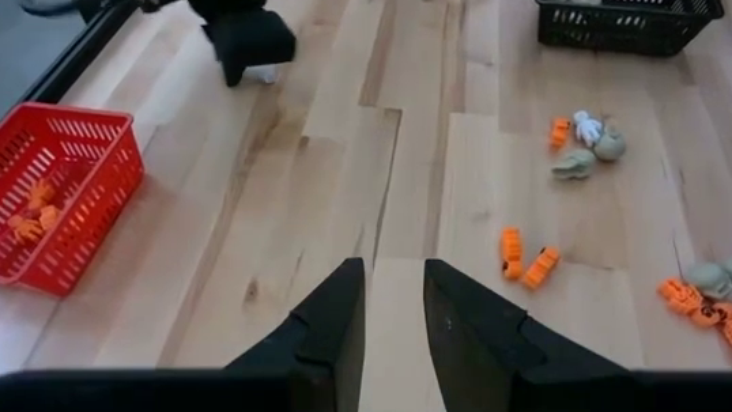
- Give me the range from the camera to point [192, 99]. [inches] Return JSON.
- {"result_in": 17.3}
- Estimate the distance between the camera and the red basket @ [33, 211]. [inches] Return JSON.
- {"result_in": 13.8}
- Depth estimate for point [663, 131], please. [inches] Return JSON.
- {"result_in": 14.9}
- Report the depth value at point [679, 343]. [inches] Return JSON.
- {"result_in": 11.0}
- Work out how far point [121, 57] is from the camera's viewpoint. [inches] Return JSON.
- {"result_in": 19.2}
